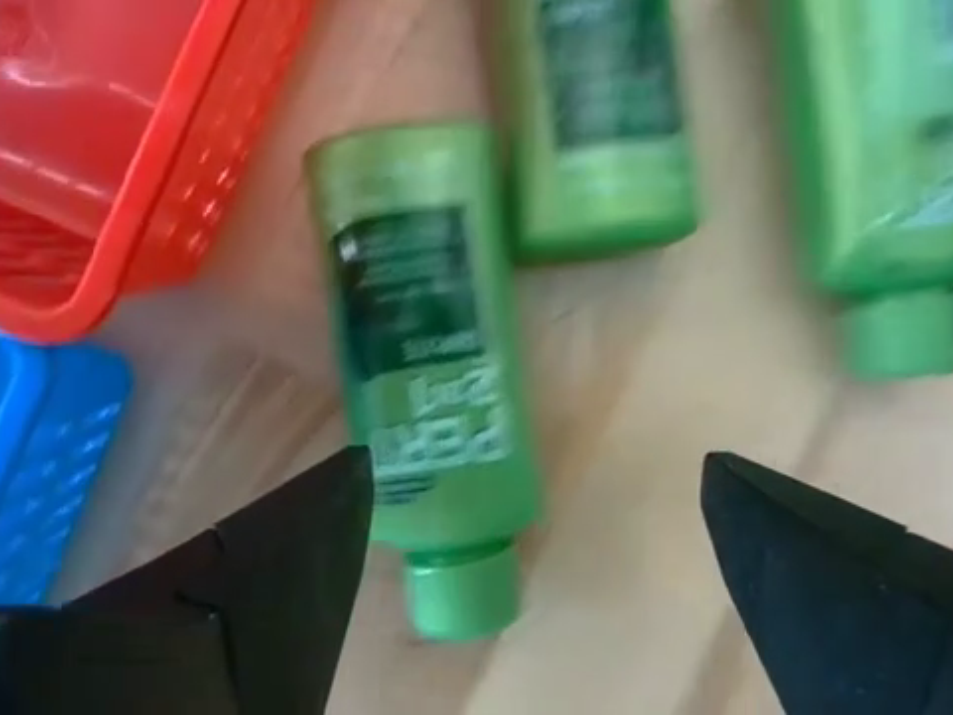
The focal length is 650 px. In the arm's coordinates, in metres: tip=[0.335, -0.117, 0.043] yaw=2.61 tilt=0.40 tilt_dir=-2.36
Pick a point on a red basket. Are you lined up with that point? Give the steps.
Red basket: pixel (20, 181)
Spot straight below the gripper: (510, 456)
Gap right in the picture ≈ -0.123 m
Gap up in the picture ≈ 0.069 m
Picture right, in the arm's axes = (cos(yaw), sin(yaw)) = (cos(2.61), sin(2.61)) = (-0.862, 0.507)
Picture up, in the arm's axes = (-sin(yaw), cos(yaw)) = (-0.507, -0.862)
Move = gap right × picture right + gap up × picture up = -0.123 × (-0.862, 0.507) + 0.069 × (-0.507, -0.862) = (0.071, -0.122) m
New position = tip + move = (0.335, -0.117) + (0.071, -0.122) = (0.406, -0.239) m
Length of the move = √(0.071² + (-0.122)²) = 0.141 m
Lined up (within 0.02 m)? 0.141 ≥ 0.02, so no
